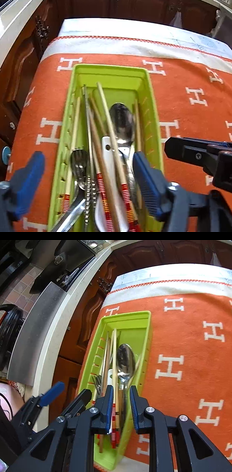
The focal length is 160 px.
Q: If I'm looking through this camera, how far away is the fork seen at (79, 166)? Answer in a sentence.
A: Along the camera's viewing axis, the fork seen at (79, 166) is 184 mm out.
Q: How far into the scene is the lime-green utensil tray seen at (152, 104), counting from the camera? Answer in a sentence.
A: The lime-green utensil tray seen at (152, 104) lies at roughly 211 mm from the camera.
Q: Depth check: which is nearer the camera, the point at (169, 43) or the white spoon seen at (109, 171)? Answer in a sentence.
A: Between the point at (169, 43) and the white spoon seen at (109, 171), the one more in the foreground is the white spoon seen at (109, 171).
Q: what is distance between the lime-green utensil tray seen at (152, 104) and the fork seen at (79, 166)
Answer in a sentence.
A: distance from the lime-green utensil tray seen at (152, 104) to the fork seen at (79, 166) is roughly 123 mm
